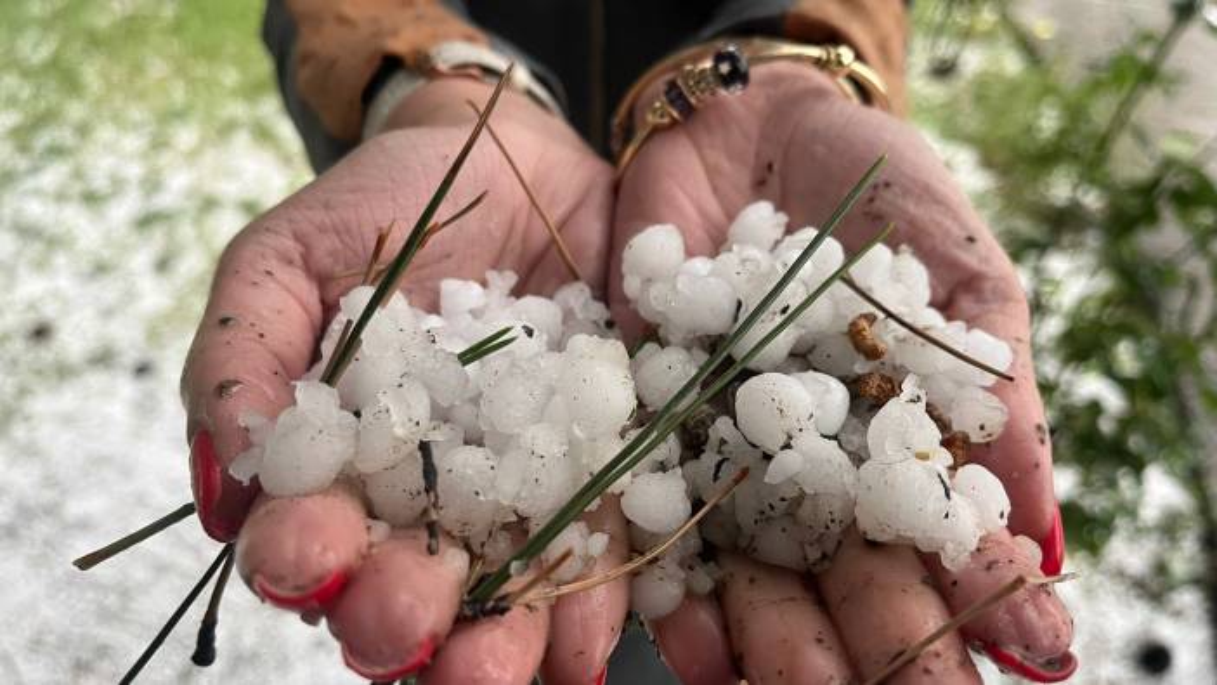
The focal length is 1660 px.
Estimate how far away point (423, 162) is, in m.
0.365
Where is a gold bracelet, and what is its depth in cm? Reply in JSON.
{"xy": [732, 80], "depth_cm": 41.1}
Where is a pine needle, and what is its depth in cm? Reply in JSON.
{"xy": [678, 399], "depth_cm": 30.1}
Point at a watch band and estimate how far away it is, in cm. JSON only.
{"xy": [453, 66], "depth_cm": 42.3}
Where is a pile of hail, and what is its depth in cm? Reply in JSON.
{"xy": [598, 397], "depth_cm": 30.9}
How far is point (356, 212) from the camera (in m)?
0.351
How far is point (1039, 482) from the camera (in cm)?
32.7
